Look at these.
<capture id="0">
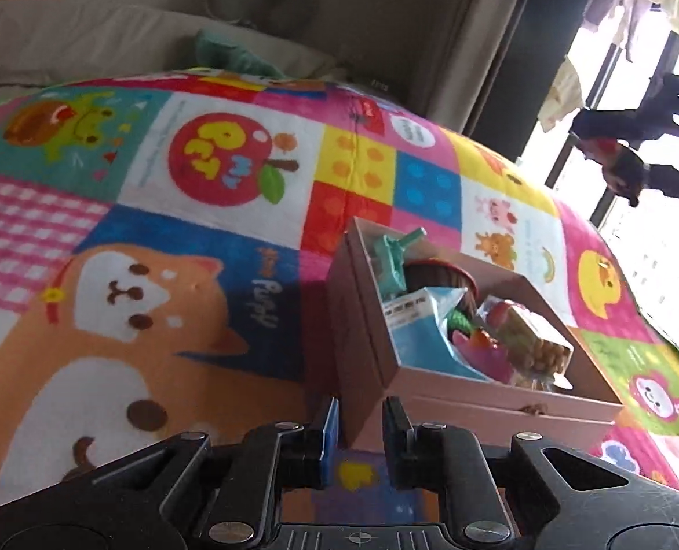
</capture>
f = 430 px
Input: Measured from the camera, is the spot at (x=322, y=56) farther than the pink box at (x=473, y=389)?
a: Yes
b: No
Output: a
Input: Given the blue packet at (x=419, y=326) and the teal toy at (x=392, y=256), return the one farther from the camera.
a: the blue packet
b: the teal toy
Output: b
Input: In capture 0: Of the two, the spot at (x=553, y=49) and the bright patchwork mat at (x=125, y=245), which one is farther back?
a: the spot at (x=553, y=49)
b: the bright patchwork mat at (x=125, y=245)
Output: a
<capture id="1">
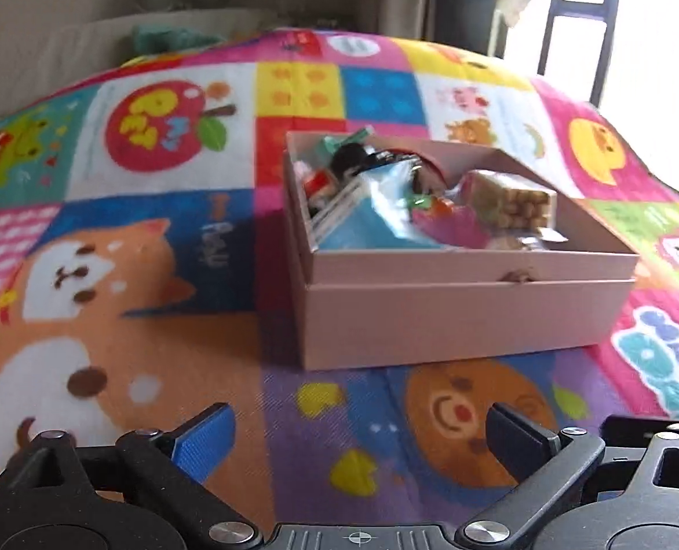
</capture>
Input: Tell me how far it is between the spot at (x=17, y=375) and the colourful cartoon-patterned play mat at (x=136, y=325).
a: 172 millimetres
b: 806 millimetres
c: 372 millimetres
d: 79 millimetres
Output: d
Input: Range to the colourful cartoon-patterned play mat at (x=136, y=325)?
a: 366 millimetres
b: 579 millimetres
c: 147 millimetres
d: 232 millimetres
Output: d
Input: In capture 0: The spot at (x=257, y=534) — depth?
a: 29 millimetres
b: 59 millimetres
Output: b
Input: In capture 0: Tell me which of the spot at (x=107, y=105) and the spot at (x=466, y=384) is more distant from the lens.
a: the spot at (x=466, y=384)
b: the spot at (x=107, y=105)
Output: b
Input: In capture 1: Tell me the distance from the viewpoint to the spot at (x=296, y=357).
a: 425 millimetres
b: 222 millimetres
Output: b
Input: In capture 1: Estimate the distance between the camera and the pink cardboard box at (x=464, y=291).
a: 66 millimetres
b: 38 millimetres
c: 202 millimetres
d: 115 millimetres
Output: c
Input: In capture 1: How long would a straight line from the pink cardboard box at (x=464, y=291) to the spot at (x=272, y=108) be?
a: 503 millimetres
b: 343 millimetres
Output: b
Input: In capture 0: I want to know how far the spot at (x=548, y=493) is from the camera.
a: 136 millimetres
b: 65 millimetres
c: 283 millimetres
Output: b
